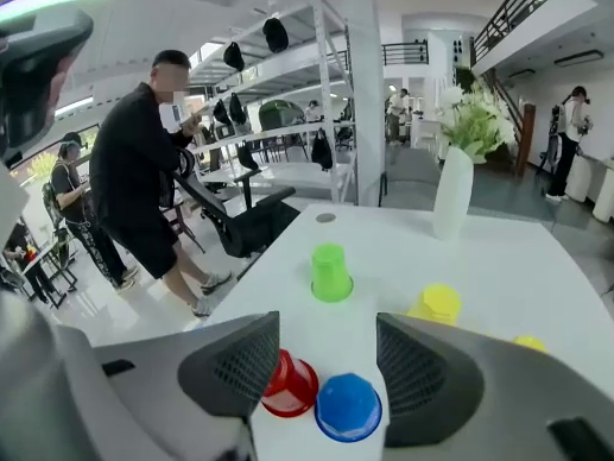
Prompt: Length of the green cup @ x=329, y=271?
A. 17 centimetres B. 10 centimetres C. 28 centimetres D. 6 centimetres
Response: B. 10 centimetres

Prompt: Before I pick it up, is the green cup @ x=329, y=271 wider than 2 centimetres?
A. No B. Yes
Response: B. Yes

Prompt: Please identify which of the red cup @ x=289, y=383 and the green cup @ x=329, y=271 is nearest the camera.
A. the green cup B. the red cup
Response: B. the red cup

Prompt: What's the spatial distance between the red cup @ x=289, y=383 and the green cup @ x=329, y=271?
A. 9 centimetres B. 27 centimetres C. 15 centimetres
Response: C. 15 centimetres

